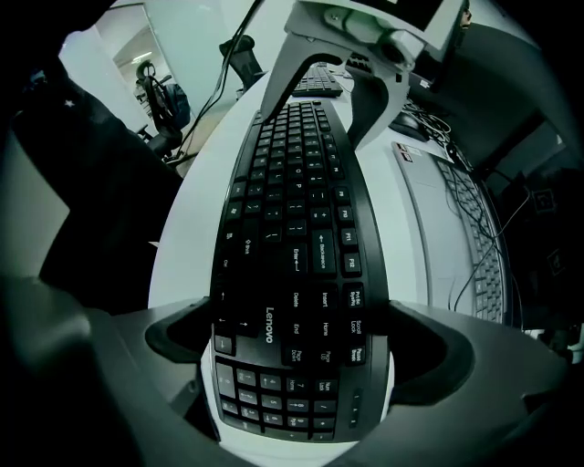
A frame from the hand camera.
What's the camera depth reading for the spot at [291, 354]?
(A) 18 cm
(B) 9 cm
(B)
how far away is the keyboard seen at [292, 237] from the camera in this shot
(A) 54 cm
(B) 32 cm
(C) 12 cm
(D) 19 cm
(C)
Camera-to-spot at [401, 240] range?
(A) 13 cm
(B) 7 cm
(A)
